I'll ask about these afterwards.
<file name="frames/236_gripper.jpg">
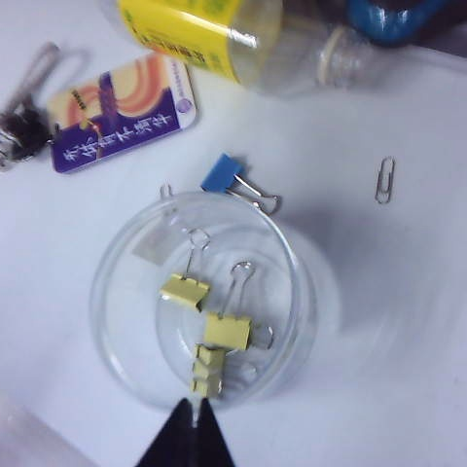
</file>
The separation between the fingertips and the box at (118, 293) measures 8 inches.
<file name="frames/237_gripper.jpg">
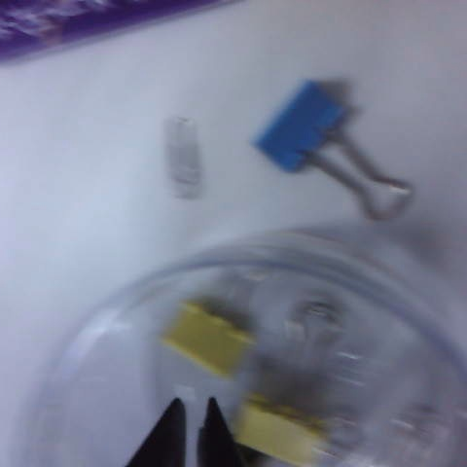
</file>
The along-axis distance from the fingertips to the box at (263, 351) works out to 2 inches.
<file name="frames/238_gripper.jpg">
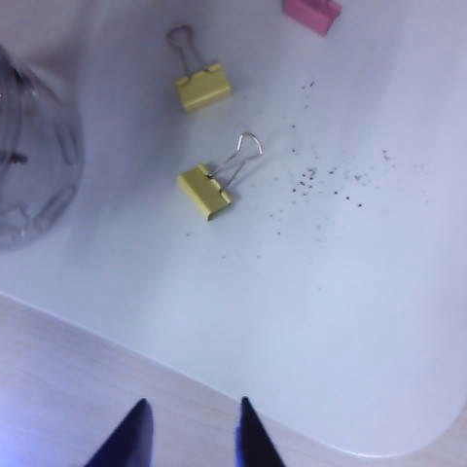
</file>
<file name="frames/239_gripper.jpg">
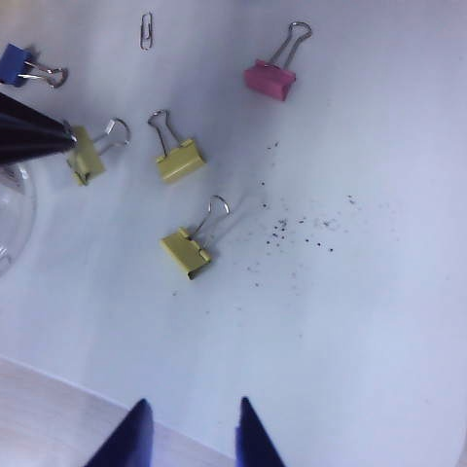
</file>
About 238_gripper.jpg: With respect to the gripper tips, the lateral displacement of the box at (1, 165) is 5 inches to the left.
